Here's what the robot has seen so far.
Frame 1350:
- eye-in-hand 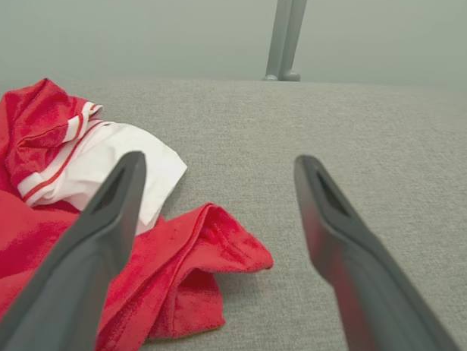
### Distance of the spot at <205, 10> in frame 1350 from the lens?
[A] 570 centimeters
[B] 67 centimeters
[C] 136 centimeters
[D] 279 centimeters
B

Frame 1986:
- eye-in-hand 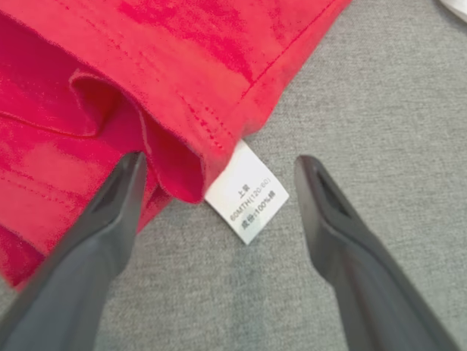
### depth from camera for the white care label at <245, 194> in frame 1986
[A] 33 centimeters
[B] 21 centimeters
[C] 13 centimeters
C

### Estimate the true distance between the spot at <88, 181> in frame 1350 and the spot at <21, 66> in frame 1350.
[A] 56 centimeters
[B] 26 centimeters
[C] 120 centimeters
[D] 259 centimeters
A

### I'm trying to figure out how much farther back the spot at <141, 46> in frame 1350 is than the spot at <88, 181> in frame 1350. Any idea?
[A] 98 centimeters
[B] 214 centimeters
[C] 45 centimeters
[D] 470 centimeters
C

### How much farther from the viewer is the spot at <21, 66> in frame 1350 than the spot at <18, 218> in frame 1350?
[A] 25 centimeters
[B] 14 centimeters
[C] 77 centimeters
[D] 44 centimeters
D

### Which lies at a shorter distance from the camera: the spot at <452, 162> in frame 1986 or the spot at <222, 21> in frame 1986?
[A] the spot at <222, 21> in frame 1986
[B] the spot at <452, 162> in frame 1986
A

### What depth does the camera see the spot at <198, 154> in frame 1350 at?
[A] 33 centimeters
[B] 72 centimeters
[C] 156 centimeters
A

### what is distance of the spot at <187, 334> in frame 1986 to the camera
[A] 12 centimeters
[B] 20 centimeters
A

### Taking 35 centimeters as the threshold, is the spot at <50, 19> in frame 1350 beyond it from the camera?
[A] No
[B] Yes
B

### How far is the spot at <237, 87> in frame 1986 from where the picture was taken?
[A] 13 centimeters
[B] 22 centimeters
A

